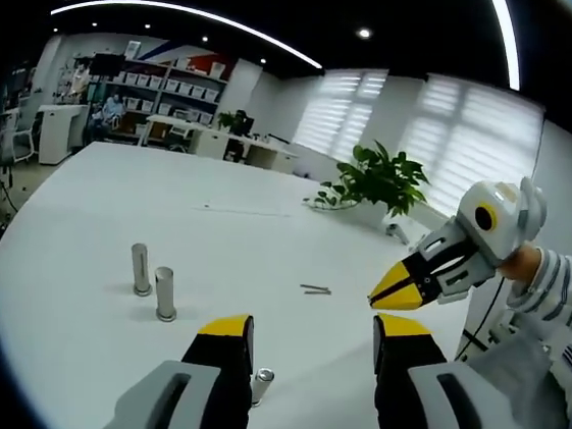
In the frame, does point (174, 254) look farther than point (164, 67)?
No

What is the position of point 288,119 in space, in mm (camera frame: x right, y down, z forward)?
(6, -2165, 4607)

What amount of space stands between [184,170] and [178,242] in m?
0.453

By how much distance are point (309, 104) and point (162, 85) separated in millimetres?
3329

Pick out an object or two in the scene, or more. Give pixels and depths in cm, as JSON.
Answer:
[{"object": "potted plant", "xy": [378, 178], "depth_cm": 80.1}]

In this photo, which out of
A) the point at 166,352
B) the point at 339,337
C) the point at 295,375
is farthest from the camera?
the point at 339,337

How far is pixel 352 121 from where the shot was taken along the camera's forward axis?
3189 millimetres

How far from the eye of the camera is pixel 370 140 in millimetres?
2842

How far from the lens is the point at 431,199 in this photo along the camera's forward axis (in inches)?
81.76

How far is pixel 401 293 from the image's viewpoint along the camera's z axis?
0.167m

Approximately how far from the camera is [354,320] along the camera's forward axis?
30.4 centimetres

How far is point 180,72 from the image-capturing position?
3.672m

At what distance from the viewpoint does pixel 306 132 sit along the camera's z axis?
4.040m

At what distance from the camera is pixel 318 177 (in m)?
3.618

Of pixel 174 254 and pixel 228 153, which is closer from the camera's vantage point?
pixel 174 254

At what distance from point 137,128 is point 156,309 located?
5.197 metres

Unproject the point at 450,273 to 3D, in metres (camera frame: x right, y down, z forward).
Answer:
(0.152, 0.055, 0.153)

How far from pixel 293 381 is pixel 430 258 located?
19.3 centimetres
